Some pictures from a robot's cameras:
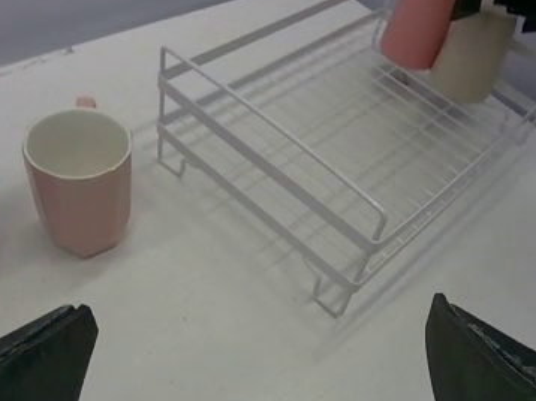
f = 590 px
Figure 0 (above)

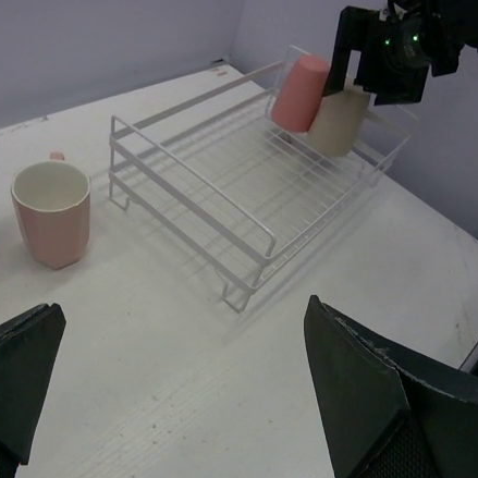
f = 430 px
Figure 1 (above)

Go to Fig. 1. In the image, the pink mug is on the left.
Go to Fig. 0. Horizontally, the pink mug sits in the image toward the left.
